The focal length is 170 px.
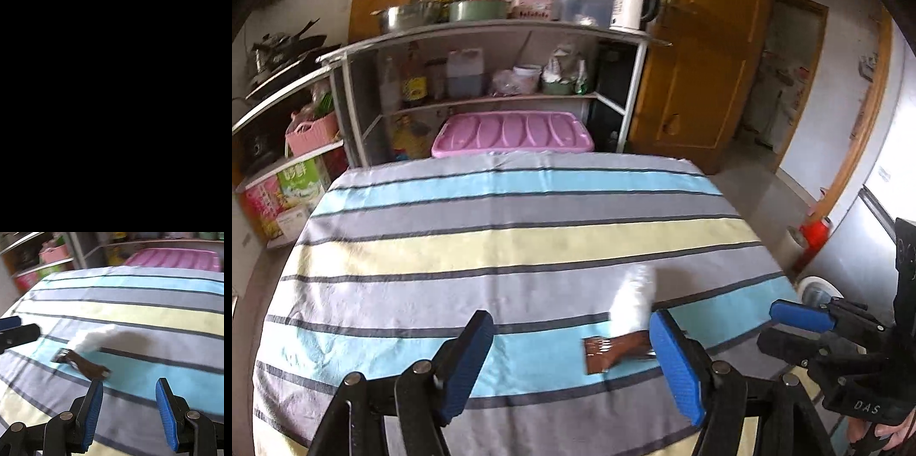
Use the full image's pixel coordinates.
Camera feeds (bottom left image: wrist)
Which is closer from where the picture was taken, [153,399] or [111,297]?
[153,399]

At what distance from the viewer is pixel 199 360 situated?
0.169m

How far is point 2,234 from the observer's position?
37.93 inches

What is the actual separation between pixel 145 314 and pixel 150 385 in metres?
0.118

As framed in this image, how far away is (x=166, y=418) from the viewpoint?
0.084 metres

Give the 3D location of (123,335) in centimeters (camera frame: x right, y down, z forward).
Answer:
(1.6, -1.2, 23.0)

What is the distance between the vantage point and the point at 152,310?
251 millimetres

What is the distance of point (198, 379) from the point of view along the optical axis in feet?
0.509

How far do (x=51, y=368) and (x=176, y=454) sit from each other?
7.28 inches

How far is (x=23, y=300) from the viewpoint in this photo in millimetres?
435

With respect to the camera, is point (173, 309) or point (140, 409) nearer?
point (140, 409)

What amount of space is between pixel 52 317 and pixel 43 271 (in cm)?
105.2

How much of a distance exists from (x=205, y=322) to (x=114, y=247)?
118.1cm

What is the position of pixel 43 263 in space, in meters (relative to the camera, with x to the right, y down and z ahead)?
(-0.508, -0.576, 1.066)

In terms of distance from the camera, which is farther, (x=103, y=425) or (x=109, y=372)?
(x=109, y=372)

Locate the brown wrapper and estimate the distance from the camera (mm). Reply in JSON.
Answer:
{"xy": [82, 362], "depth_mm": 193}

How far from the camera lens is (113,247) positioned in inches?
45.01

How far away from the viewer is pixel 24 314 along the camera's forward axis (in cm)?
36.8
